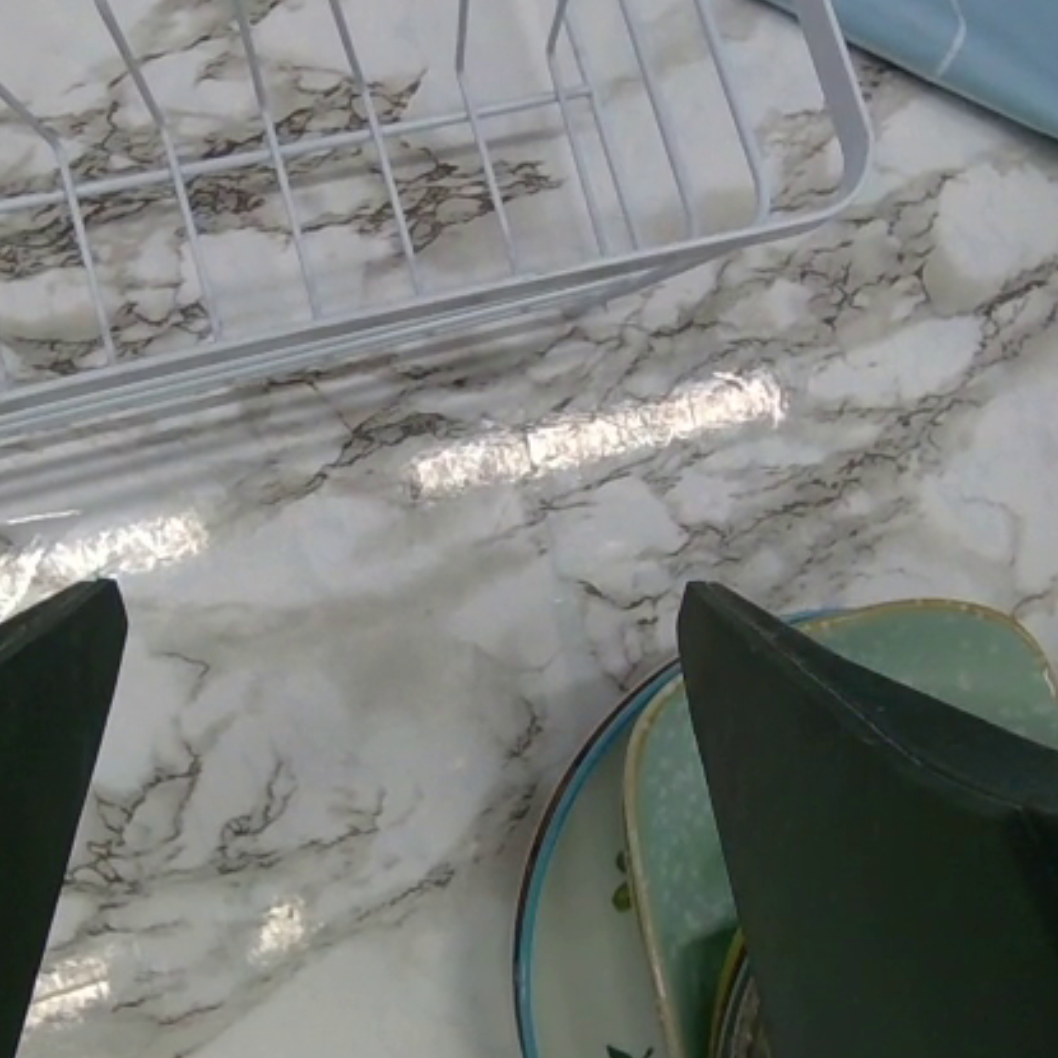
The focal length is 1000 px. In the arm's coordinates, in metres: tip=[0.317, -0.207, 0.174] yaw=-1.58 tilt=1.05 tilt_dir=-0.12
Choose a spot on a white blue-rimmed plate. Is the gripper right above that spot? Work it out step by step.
White blue-rimmed plate: at (574, 980)
Spot straight below the gripper: (317, 626)
Error right in the image ~ 0.074 m
Error up in the image ~ -0.100 m
Image right, in the arm's axes = (cos(yaw), sin(yaw)) = (cos(-1.58), sin(-1.58)) = (-0.009, -1.000)
Image up, in the arm's axes = (-sin(yaw), cos(yaw)) = (1.000, -0.009)
Move = error right * image right + error up * image up = 0.074 * (-0.009, -1.000) + (-0.100) * (1.000, -0.009) = (-0.101, -0.073) m
Target = tip + move = (0.317, -0.207) + (-0.101, -0.073) = (0.216, -0.280) m
Length of the move = sqrt((-0.101)**2 + (-0.073)**2) = 0.125 m
Lined up (within 0.02 m)? 0.125 >= 0.02, so no
